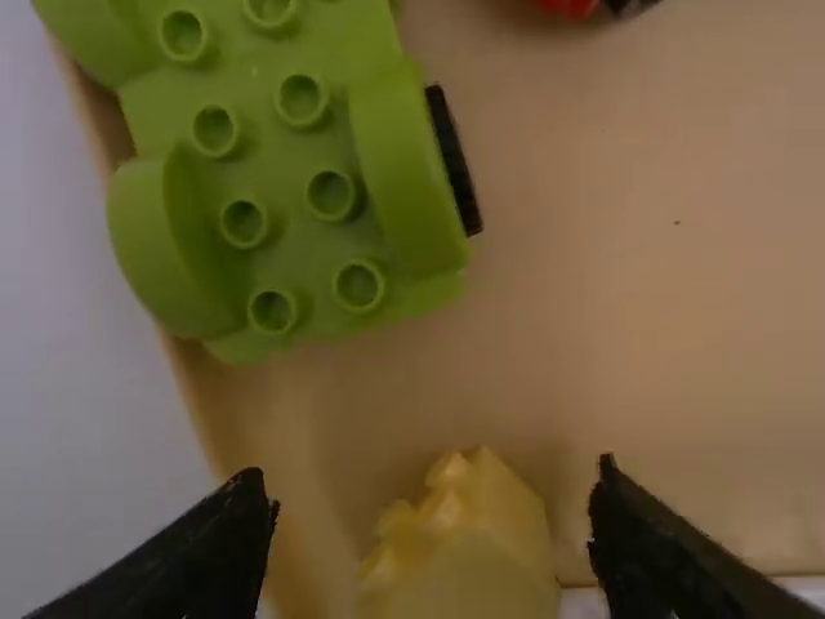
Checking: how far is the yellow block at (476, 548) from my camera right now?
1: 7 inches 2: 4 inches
2

